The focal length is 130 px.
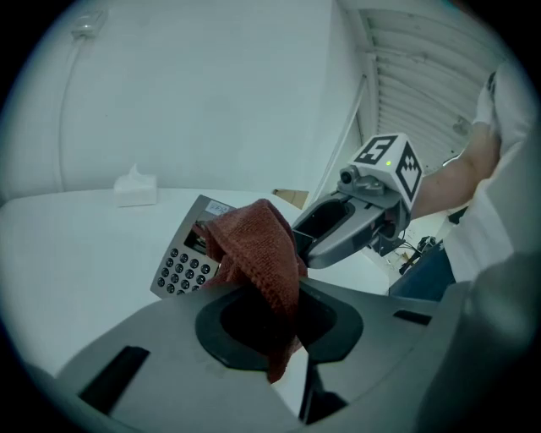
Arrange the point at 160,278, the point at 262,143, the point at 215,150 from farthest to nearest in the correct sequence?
the point at 262,143
the point at 215,150
the point at 160,278

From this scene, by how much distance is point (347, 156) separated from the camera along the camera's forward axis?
7.759 feet

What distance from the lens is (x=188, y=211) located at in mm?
280

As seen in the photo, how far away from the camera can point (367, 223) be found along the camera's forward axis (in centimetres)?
10.8

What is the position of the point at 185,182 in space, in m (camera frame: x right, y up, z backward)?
(-0.347, 0.131, -0.449)

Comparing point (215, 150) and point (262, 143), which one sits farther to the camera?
point (262, 143)

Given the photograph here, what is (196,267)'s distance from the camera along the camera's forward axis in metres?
0.118

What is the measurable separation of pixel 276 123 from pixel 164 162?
1.872ft

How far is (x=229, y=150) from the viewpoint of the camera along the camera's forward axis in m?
0.518

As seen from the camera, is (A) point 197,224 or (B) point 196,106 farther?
(B) point 196,106

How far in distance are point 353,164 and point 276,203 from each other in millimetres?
399

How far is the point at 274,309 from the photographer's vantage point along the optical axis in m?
0.079

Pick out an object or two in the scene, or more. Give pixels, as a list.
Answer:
- red cloth (258, 246)
- tissue box (134, 188)

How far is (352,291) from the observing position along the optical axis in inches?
2.63

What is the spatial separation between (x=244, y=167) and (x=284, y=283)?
0.636m

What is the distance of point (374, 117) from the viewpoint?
161.8cm

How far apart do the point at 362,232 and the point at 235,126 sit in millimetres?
587

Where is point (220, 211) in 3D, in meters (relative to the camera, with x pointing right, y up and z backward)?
(-0.060, 0.004, -0.142)
